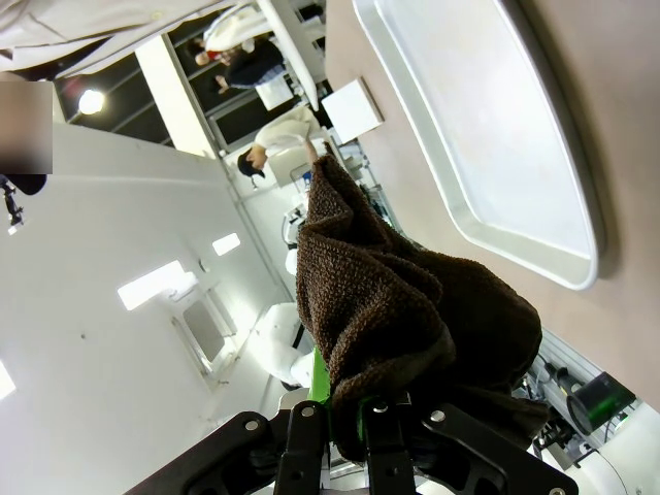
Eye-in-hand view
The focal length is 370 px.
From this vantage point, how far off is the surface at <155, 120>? Close to 5511 millimeters.
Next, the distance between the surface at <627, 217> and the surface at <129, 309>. Looks like 2857 millimeters.
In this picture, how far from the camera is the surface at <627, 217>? 186 millimeters, roughly.
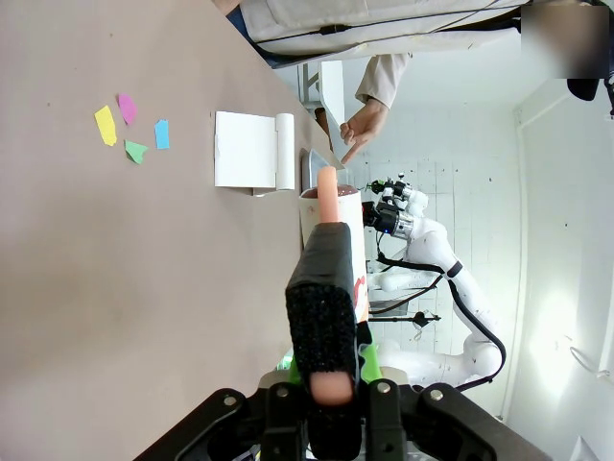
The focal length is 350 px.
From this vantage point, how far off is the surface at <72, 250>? Close to 221 millimeters.
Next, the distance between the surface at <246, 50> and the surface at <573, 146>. Looks like 3337 millimeters.
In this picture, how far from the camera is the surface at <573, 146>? 2533 millimeters, roughly.
